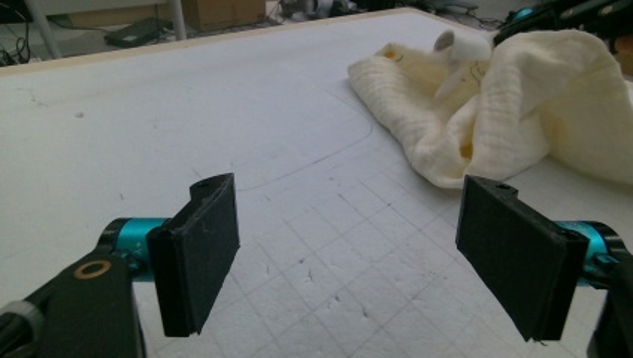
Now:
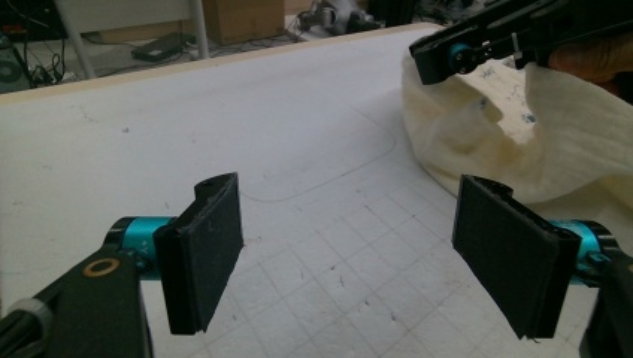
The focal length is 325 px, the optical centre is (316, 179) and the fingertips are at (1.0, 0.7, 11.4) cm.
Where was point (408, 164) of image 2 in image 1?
[384, 151]
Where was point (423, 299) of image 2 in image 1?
[397, 292]
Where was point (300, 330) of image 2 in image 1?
[263, 330]
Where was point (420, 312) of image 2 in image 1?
[393, 307]
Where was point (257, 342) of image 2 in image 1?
[214, 344]
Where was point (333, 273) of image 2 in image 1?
[302, 267]
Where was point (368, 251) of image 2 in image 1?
[339, 242]
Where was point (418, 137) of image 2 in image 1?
[400, 127]
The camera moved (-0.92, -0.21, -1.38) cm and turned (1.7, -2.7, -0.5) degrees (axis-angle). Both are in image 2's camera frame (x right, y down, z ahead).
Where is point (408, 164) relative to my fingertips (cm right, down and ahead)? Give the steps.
Same point in image 1: (384, 151)
Lens distortion: small
With the camera's turn undone = (384, 151) rotated by (-1.7, 2.7, 0.5) degrees = (400, 161)
Shift in x = 400 - 408 = -8 px, too small to triangulate
Estimated depth ~ 25.1 cm
Right of the camera = (x - centre x) * depth / focal length = (408 - 316) * 25.1 / 325 = 7.1 cm
Down from the camera = (y - centre y) * depth / focal length = (164 - 179) * 25.1 / 325 = -1.2 cm
Offset = (right, down, depth) - fingertips = (7.1, -1.2, 25.1) - (1.0, 0.7, 11.4) = (6.1, -1.9, 13.7) cm
Would the fingertips close on that exact spot? no
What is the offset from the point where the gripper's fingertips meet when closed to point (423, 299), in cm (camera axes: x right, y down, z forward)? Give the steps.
Same point in image 1: (397, 292)
Lens distortion: small
With the camera's turn undone = (397, 292) rotated by (-1.7, 2.7, 0.5) degrees = (413, 305)
Shift in x = 413 - 423 = -10 px
Pixels from centre = 413 - 316 = 97 px
Depth = (focal length * move right - pixels from centre * move ahead) / shift = (325 * (-0.92) - 97 * (-1.38)) / (-10) = (-299 - (-133.86)) / (-10) = -165.14 / (-10) = 16.5 cm
Right of the camera = (x - centre x) * depth / focal length = (423 - 316) * 16.5 / 325 = 5.4 cm
Down from the camera = (y - centre y) * depth / focal length = (299 - 179) * 16.5 / 325 = 6.1 cm
Offset = (right, down, depth) - fingertips = (5.4, 6.1, 16.5) - (1.0, 0.7, 11.4) = (4.4, 5.4, 5.1) cm
Would the fingertips close on that exact spot? no
